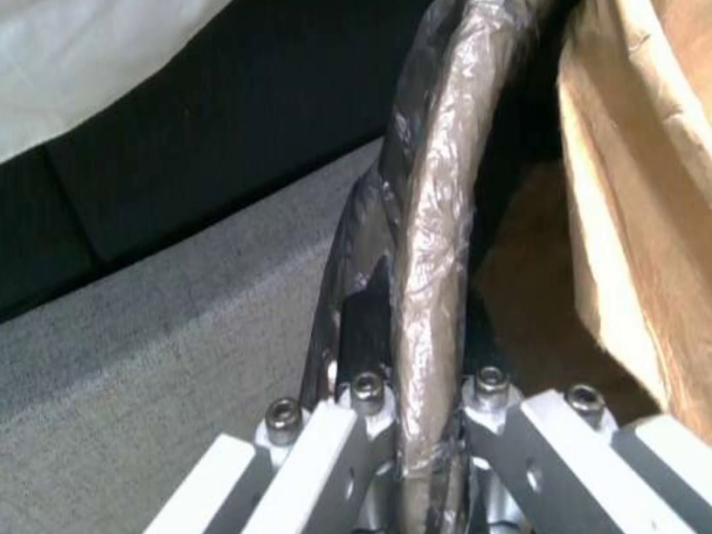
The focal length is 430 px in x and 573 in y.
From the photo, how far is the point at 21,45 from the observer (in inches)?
5.03

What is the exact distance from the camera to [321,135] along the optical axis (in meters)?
0.26

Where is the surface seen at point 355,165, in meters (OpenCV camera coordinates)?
(-0.001, -0.051, 0.286)

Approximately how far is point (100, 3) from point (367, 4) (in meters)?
0.14

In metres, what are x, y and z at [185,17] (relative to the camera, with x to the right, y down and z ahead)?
(-0.062, -0.068, 0.155)

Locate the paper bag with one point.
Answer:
(693,213)

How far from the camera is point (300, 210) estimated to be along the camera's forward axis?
26.5 centimetres

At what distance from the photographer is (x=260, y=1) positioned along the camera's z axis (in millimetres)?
197

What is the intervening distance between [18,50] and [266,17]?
0.10 metres

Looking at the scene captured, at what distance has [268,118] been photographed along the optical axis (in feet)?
0.76

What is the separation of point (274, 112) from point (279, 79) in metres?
0.01

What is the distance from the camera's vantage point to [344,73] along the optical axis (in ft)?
0.81

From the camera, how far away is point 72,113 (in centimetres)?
15.3

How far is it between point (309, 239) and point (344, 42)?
0.09 m

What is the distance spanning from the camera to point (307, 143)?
258 millimetres
